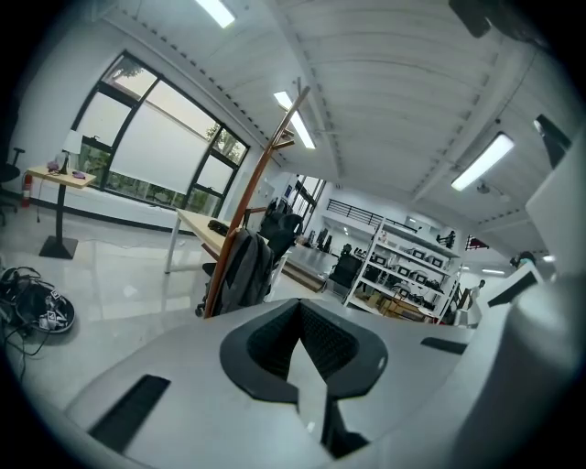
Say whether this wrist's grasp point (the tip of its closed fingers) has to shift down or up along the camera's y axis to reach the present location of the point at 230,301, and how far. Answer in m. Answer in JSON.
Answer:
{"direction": "down", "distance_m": 0.182}

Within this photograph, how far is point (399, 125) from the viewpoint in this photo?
1.217 metres

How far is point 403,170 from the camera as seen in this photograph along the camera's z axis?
6.430 feet

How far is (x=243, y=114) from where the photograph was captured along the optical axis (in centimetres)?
216.6

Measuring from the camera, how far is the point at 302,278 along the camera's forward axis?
2.770 meters

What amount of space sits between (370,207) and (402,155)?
305.3 centimetres

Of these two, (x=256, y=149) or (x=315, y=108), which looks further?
(x=256, y=149)

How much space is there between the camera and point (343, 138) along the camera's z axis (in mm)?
1999

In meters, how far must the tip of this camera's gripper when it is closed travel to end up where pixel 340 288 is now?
2.962

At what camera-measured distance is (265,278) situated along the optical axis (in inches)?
17.33

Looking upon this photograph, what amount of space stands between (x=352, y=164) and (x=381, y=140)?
99.1 cm

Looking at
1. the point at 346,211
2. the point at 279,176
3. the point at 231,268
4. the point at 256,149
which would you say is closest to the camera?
the point at 231,268

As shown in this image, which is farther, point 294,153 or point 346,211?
point 346,211

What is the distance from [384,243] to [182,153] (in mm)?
3998

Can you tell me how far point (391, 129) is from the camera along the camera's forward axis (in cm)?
134.8

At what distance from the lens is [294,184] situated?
15.083 ft

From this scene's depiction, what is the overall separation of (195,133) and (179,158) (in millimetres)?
558

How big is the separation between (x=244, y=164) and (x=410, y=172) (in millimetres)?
3467

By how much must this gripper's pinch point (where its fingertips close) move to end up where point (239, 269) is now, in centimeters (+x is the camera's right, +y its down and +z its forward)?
(-18.5, 6.5, 30.3)

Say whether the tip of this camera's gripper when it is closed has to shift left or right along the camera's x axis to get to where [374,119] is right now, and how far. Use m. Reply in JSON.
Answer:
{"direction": "right", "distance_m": 1.025}

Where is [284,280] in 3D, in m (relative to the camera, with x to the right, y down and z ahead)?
(-0.201, 0.896, 2.475)

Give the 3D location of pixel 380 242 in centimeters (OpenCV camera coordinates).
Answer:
(149.9, 17.1, 219.9)

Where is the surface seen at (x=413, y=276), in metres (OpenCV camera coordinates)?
(2.168, 0.802, 2.013)

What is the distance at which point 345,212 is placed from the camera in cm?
483.2

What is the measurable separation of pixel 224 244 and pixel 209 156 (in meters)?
2.902

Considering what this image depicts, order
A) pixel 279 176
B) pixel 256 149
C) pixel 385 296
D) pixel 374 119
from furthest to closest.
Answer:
pixel 279 176 > pixel 256 149 > pixel 385 296 > pixel 374 119
